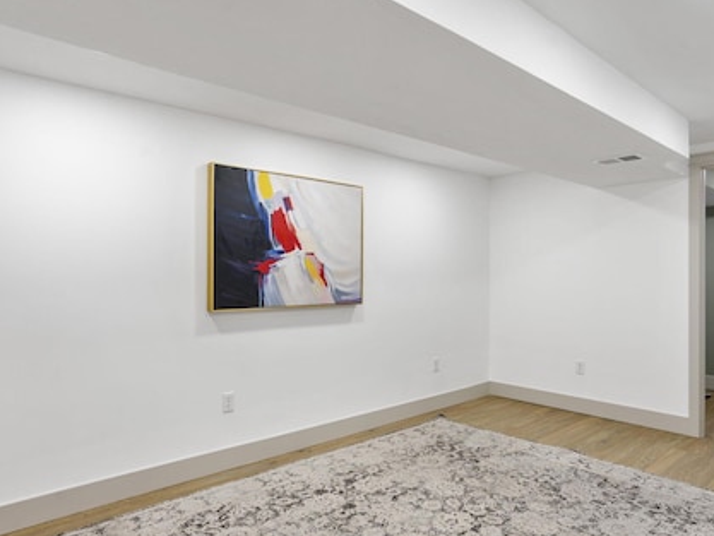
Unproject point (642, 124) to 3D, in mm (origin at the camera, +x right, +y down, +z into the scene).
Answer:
(1703, -850, 2975)

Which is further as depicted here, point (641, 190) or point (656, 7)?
point (641, 190)

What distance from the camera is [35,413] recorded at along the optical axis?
2.80m

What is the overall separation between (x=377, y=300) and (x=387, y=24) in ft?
9.82

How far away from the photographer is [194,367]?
339 centimetres

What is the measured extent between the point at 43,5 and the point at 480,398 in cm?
492

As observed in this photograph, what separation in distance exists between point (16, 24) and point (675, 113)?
369cm

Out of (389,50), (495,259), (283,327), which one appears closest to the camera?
(389,50)

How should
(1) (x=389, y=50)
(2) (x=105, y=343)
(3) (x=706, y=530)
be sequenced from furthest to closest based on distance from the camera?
(2) (x=105, y=343)
(3) (x=706, y=530)
(1) (x=389, y=50)

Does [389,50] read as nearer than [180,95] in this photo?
Yes

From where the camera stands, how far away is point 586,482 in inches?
122

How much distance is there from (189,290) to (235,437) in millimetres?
1081

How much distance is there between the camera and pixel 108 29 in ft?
5.92

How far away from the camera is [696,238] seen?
4097 millimetres

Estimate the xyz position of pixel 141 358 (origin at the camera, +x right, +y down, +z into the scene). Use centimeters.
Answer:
(-132, 57, 318)

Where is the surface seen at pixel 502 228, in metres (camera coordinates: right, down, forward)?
(1.62, -0.43, 5.56)

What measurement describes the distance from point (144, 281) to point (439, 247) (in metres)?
2.87

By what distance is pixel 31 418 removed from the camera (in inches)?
110

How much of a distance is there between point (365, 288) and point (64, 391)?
92.5 inches

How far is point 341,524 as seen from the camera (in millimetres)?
2607

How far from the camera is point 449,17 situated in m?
1.78

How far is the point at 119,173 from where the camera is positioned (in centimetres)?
315

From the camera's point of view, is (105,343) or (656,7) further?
(105,343)
